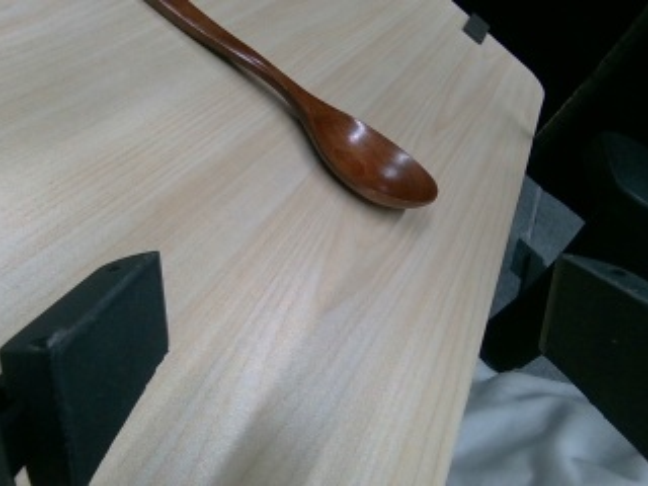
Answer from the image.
[request] What's nearer the camera in this picture, the point at (333, 71) or the point at (408, 288)?
[reply] the point at (408, 288)
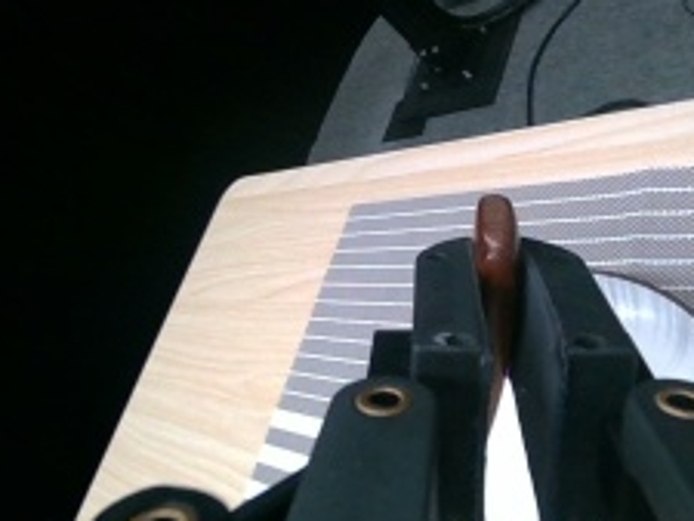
[request] What's nearer the camera in this picture, the point at (513, 7) or the point at (686, 430)?
[reply] the point at (686, 430)
